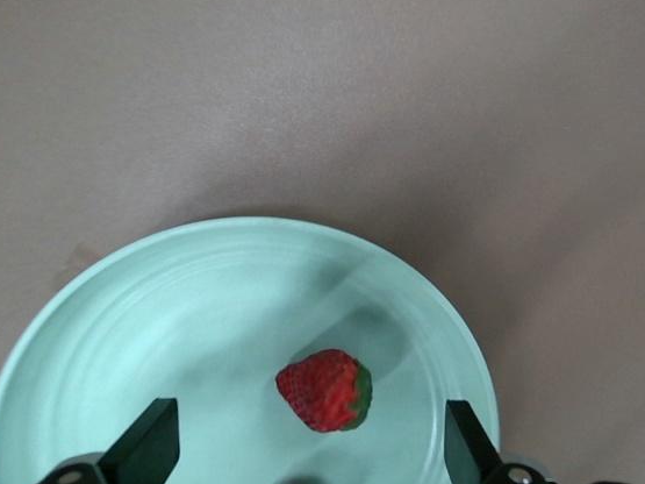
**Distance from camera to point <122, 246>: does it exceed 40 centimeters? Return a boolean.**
false

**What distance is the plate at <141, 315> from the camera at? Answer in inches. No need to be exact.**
approx. 7 inches

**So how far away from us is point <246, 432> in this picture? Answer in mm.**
approx. 193 millimeters

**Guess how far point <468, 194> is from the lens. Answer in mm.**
approx. 194 millimeters

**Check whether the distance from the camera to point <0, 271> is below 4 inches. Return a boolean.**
false

